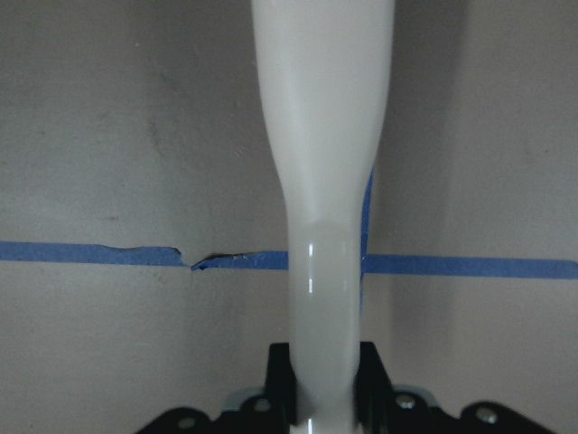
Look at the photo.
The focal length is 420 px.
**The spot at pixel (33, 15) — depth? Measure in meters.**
The camera is 0.169 m from the spot at pixel (33, 15).

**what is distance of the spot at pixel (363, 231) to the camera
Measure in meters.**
About 0.194 m.

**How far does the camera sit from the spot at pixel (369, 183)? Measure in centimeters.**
The depth is 18.5 cm.

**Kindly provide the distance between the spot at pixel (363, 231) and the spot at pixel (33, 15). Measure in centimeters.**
They're about 16.6 cm apart.

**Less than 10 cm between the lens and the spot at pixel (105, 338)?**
No

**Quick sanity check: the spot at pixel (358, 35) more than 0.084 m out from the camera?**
Yes

